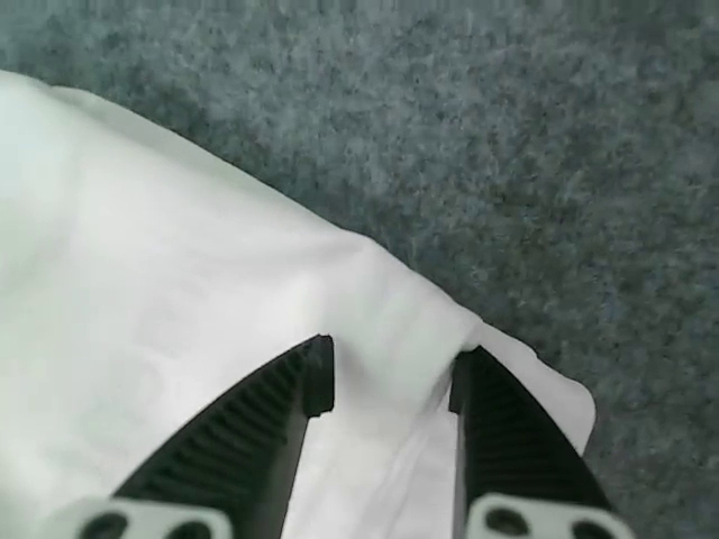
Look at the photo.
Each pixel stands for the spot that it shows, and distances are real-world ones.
The straight-line distance between the spot at (88, 442) and the spot at (518, 341) is 12.2 centimeters.
Of the spot at (508, 430) and the spot at (146, 402), the shallower in depth is the spot at (508, 430).
The photo places the spot at (481, 258) at a depth of 14.0 centimeters.
The actual distance between the spot at (508, 430) and the spot at (146, 402) is close to 9.7 centimeters.
The spot at (481, 258) lies at a distance from the spot at (44, 288) of about 11.7 centimeters.
The depth of the spot at (44, 288) is 13.3 centimeters.
In this image, the depth of the spot at (518, 341) is roughly 14.1 centimeters.
